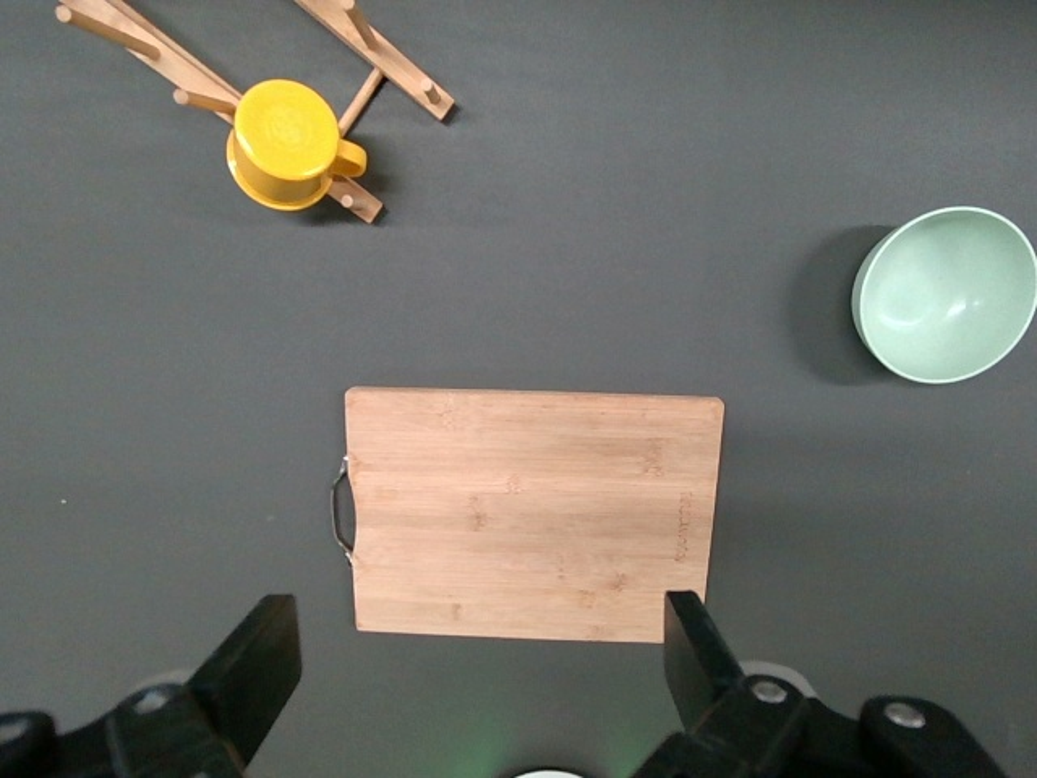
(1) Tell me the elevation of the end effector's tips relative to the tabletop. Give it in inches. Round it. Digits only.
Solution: 16
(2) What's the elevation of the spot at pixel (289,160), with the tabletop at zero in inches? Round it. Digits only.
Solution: 4
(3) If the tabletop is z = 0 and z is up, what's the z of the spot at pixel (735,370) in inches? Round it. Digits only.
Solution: 0
